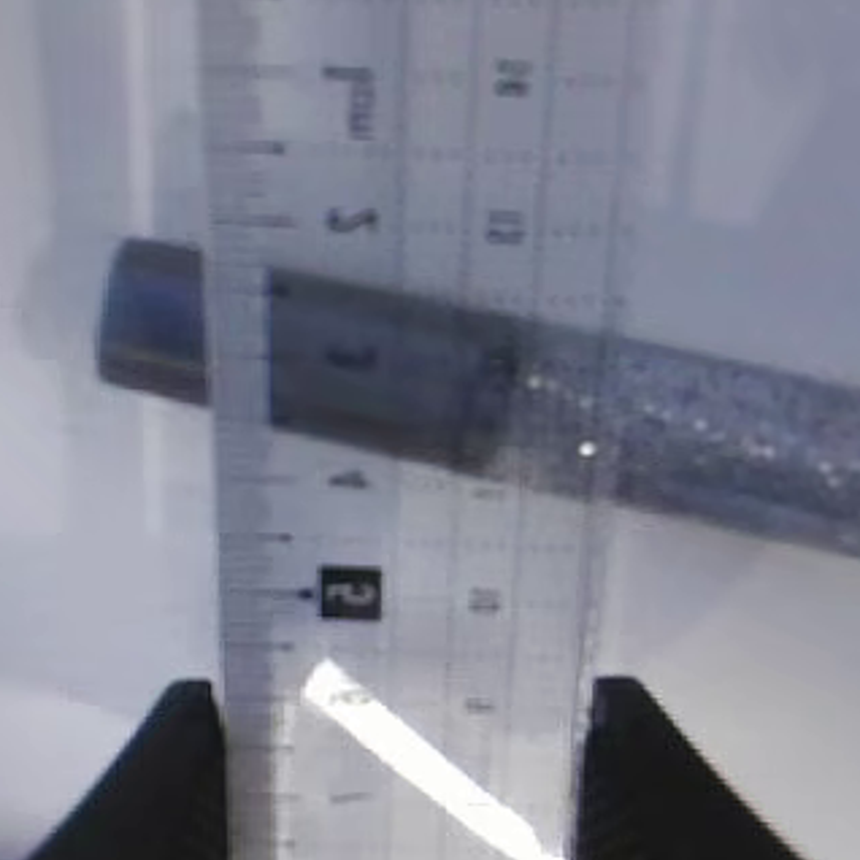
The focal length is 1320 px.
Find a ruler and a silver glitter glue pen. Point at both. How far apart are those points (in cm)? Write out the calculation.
Ruler: pixel (423, 9), depth ~ 8.4 cm
Silver glitter glue pen: pixel (761, 450), depth ~ 11.5 cm
Difference in the image plane ~ 4.1 cm
Depth difference = 11.5 - 8.4 = 3.1 cm
Total distance = sqrt(difference in the image plane**2 + depth difference**2) = sqrt(4.1**2 + 3.1**2) = 5.1 cm
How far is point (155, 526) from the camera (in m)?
0.128
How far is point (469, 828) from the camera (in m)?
0.112
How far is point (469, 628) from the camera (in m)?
0.103
